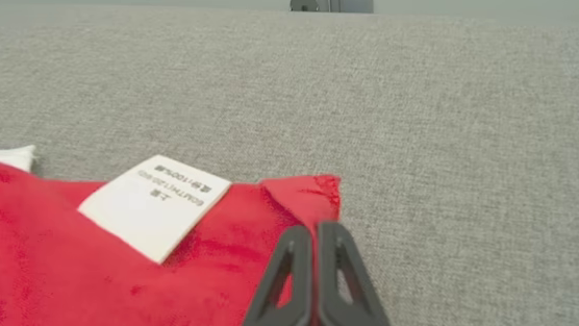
Pick the nearer of the spot at 406,95 and the spot at 150,245.
=> the spot at 150,245
Is the gap between the camera and the spot at 30,252 smaller than 50mm?
=> no
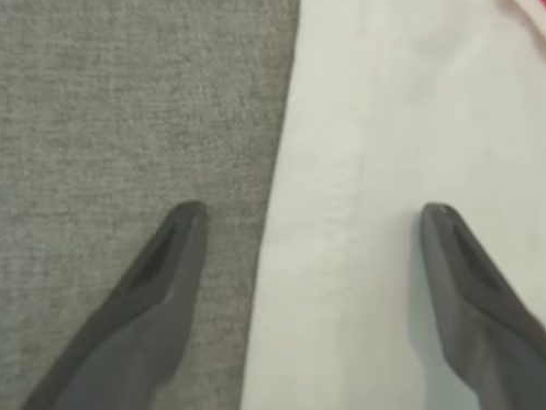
Is the gap between the camera and the white hem at 352,275 smaller than 40mm?
=> no
